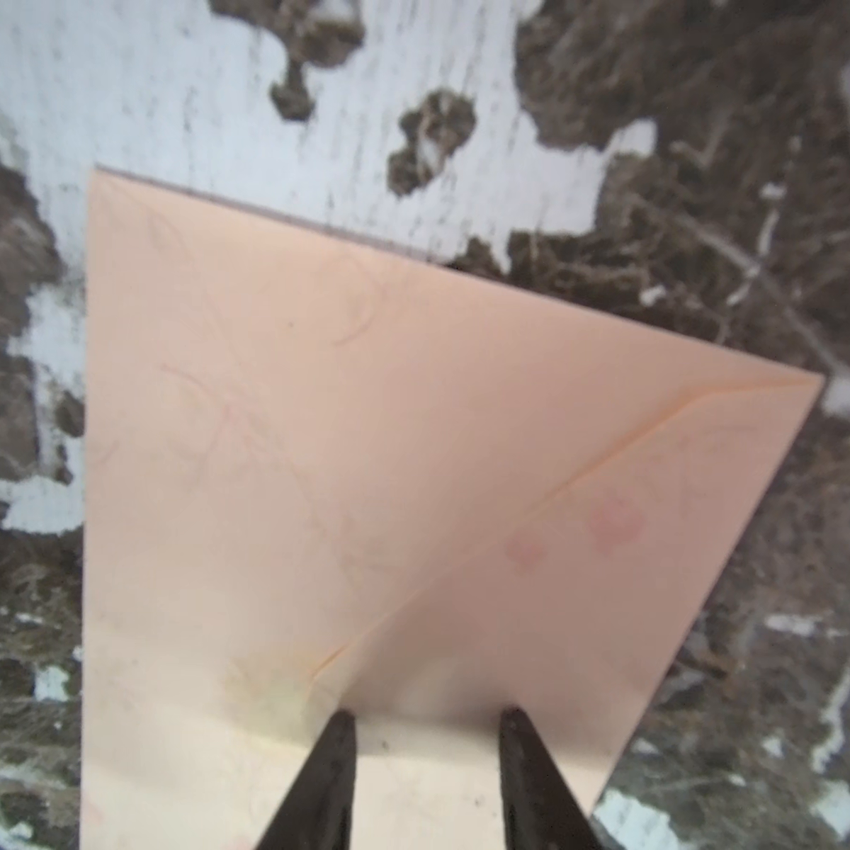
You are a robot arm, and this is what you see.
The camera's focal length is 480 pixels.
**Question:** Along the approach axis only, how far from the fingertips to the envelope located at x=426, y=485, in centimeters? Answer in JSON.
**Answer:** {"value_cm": 0.7}

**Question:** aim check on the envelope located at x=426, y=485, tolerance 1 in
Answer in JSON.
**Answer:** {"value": false}

